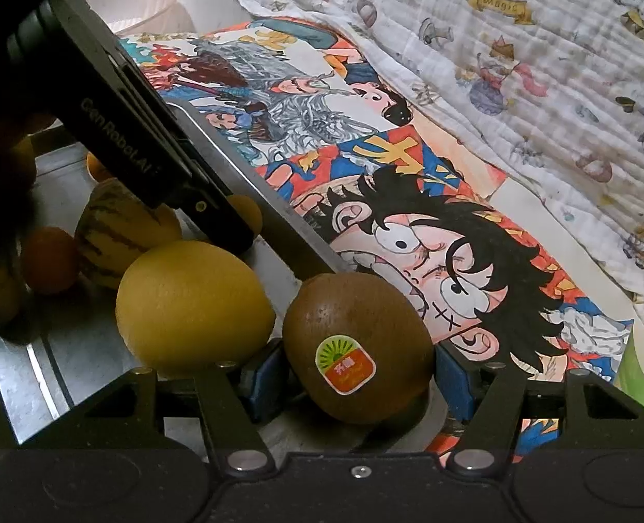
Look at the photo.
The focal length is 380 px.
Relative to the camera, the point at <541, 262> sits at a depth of 26 cm.
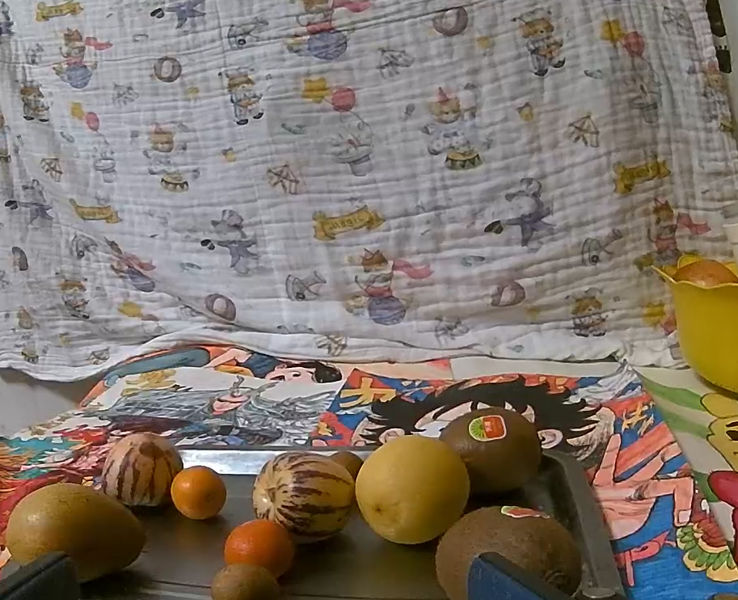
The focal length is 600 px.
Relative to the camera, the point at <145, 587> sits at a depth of 27 cm.
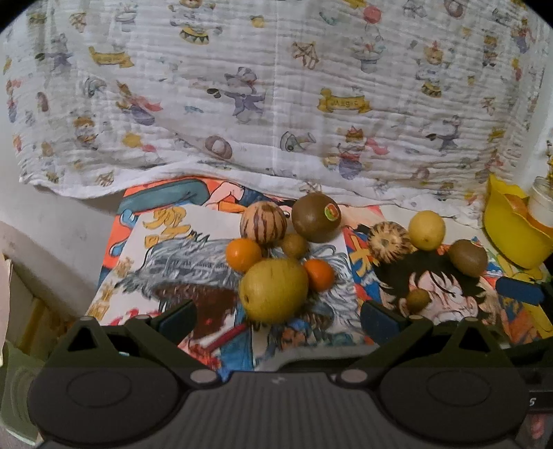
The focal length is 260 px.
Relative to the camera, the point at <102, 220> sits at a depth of 40 cm.
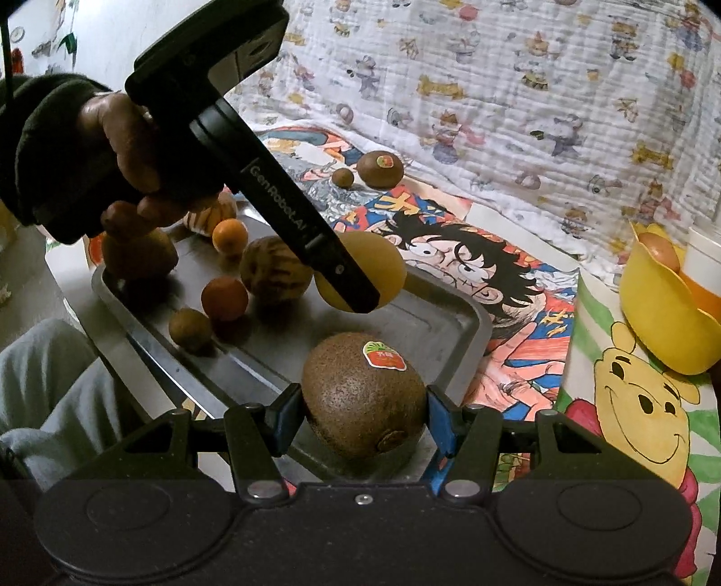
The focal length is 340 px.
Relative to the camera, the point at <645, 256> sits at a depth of 25 cm.
